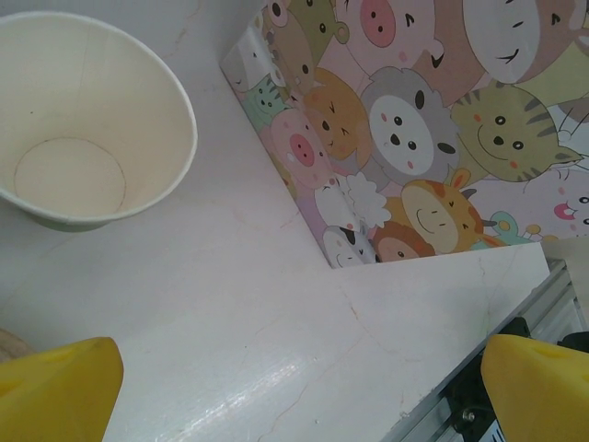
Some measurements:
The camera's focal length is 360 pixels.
up/down in my cam frame to face the empty paper cup at pixel column 82, row 138 -> Up in the wrist-cam view.
In which lateral direction, left or right, does the empty paper cup at pixel column 82, row 138 sit relative to the gripper? -> From what I can see, left.
how far is the empty paper cup at pixel column 82, row 138 in front of gripper along the direction its pointing
I need it in centimeters. -> I'd say 16.6 centimetres.
